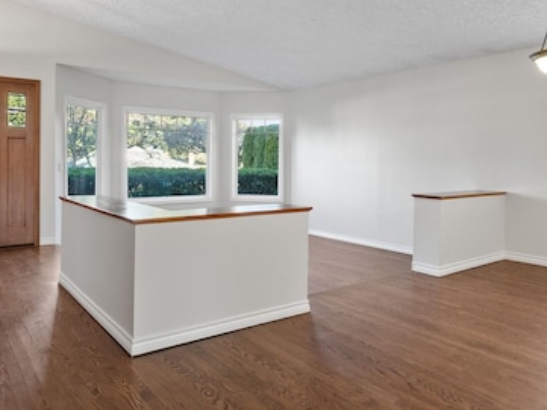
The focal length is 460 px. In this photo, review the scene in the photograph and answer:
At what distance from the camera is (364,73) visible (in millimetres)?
6464

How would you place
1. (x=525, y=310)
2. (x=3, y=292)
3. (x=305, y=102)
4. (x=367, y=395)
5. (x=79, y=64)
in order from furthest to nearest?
(x=305, y=102) → (x=79, y=64) → (x=3, y=292) → (x=525, y=310) → (x=367, y=395)

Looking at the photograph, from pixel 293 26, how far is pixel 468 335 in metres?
3.86

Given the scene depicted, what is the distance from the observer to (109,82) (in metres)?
7.46

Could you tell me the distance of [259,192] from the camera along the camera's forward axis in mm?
8534

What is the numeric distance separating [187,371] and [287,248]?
117cm

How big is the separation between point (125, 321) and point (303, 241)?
1.36 m

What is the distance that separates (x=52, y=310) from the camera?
12.8ft

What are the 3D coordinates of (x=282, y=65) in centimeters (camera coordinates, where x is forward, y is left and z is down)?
(674, -15, -210)

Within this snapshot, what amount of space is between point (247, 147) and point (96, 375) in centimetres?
615

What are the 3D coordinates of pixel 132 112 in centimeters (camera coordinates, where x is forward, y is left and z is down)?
(777, 229, -155)

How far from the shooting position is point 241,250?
335 cm

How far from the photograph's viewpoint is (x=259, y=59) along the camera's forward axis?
262 inches

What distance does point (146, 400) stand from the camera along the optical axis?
2468 mm

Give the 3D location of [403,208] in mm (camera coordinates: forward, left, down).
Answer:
(6225, -1820, 34)

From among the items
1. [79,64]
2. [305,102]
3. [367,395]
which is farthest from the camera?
[305,102]

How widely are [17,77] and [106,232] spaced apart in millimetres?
3918

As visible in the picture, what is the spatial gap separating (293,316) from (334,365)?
867 millimetres

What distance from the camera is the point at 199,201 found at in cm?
853

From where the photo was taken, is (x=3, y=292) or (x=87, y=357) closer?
(x=87, y=357)

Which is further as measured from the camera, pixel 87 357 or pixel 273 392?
pixel 87 357

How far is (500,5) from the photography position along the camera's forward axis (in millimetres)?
3947

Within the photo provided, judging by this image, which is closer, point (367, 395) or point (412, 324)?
point (367, 395)
